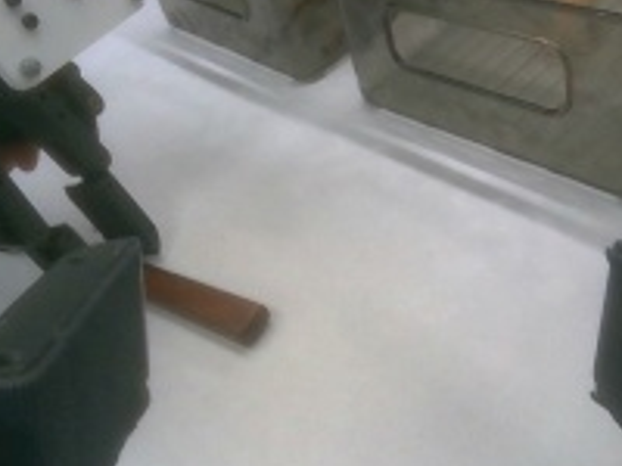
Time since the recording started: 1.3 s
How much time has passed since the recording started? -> 1.3 seconds
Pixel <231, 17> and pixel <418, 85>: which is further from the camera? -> pixel <231, 17>
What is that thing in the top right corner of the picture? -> It is a greyish, metal-looking container with a rounded slot in its side.
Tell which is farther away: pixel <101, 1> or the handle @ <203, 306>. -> handle @ <203, 306>
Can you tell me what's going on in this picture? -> Dark robotic gripper parts surround a white surface where a brown, wood-like bar lies, with greyish containers at the back.
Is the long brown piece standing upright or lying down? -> It looks to be lying down on the white surface.
